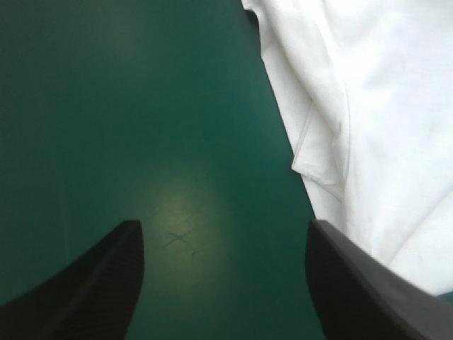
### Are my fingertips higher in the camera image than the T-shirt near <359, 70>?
No

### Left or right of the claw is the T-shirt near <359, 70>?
Right

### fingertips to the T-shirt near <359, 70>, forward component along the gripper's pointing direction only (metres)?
0.157 metres

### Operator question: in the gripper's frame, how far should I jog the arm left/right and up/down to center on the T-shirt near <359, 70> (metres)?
0.098 metres right, then 0.037 metres up

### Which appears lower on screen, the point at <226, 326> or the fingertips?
The point at <226, 326>

